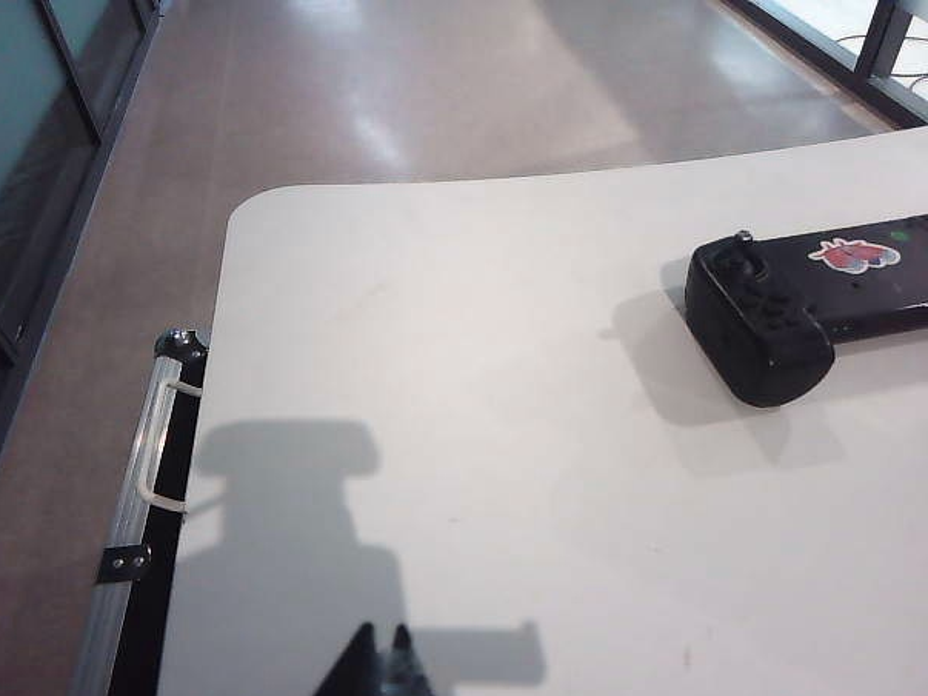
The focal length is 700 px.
end effector lateral offset to the cartoon sticker (inches)	right by 9.7
the cartoon sticker ahead of fingertips along the approach axis (inches)	13.1
